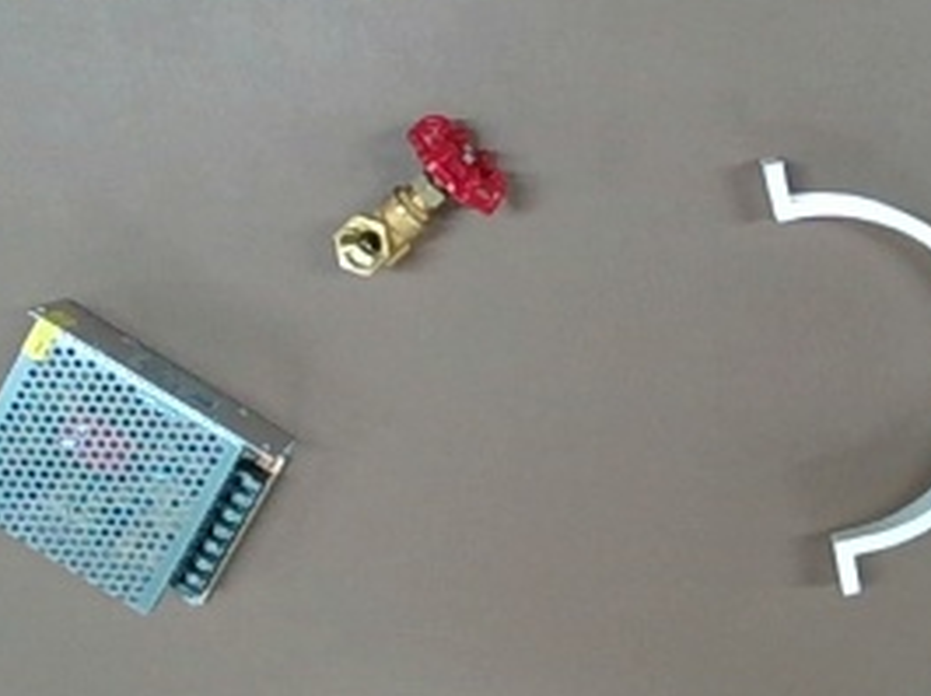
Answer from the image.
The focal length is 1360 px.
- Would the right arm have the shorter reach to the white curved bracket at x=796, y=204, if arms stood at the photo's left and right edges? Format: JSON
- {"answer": "yes"}
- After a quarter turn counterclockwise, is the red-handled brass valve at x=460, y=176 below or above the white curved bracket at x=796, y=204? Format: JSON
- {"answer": "below"}
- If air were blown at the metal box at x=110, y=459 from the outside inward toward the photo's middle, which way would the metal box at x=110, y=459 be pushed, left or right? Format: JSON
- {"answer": "right"}
